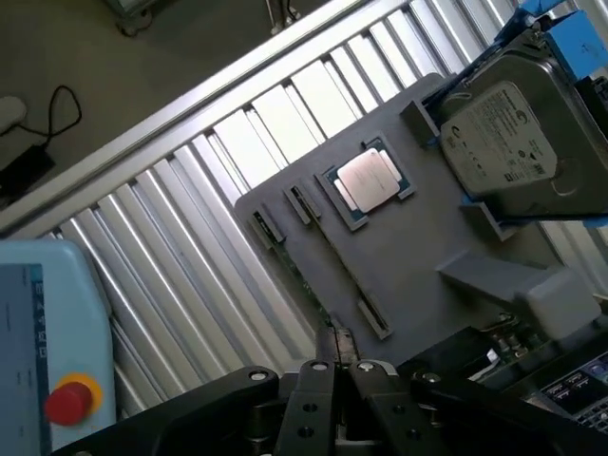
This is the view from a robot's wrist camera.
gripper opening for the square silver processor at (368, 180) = 4.9 cm
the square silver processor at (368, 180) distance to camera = 30.2 cm
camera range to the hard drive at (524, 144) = 21.0 cm
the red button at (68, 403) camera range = 27.7 cm
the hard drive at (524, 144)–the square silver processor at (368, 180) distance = 11.8 cm
